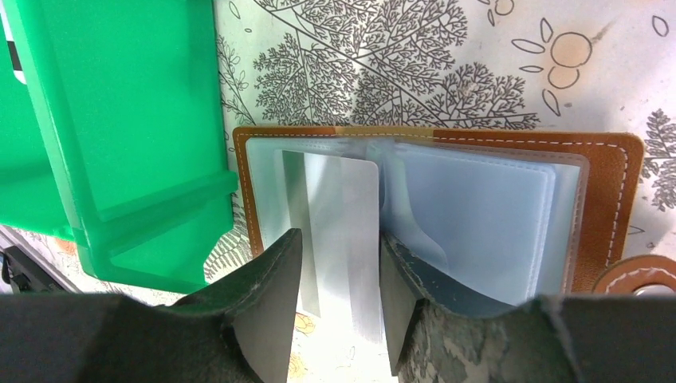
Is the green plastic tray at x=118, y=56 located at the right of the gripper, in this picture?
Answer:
Nope.
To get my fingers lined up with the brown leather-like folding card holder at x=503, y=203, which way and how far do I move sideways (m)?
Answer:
That's 0.056 metres right.
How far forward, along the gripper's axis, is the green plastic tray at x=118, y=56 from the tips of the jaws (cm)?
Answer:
About 2.9 centimetres along the axis.
